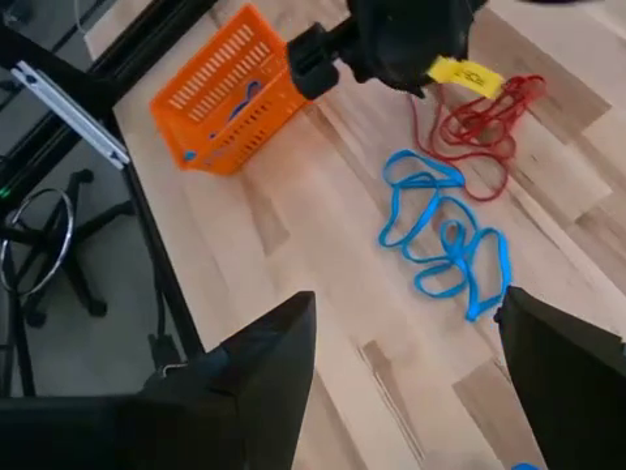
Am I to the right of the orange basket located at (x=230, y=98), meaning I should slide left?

yep

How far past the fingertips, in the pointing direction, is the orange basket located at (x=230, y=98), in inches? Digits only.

15.7

